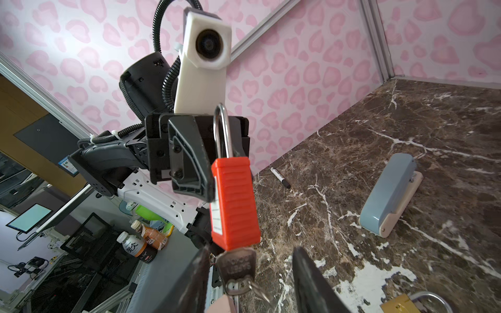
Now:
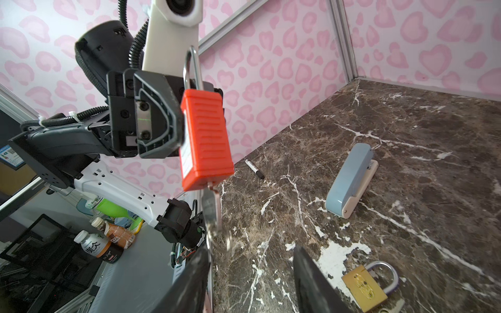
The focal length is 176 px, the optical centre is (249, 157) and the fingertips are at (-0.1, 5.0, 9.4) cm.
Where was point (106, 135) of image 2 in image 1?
[140, 151]
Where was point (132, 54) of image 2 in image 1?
[165, 85]
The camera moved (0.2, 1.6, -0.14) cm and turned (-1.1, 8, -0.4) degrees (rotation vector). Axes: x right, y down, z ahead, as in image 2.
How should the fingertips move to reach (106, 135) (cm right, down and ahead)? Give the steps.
Match in image 1: (140, 151)
Lens distortion: small
With the camera's turn undone = (140, 151) rotated by (1.1, -8, 0.4) degrees = (102, 146)
Shift in y = 146 - 135 = 11 px
Pixels from centre = 146 - 157 = -11 px
Depth = (focal length * move down - pixels from centre * move ahead) / shift = (176 * 1.6 - (-11) * (-0.14)) / 11 = (281.6 - 1.54) / 11 = 280.06 / 11 = 25.5 cm
Right of the camera ≈ -20.8 cm
Down from the camera ≈ -3.0 cm
Offset = (right, down, depth) - fingertips = (-20.8, -3.0, 25.5) - (-0.1, 5.0, 9.4) = (-20.7, -8.0, 16.1) cm
Would closing now pinch that exact spot? no
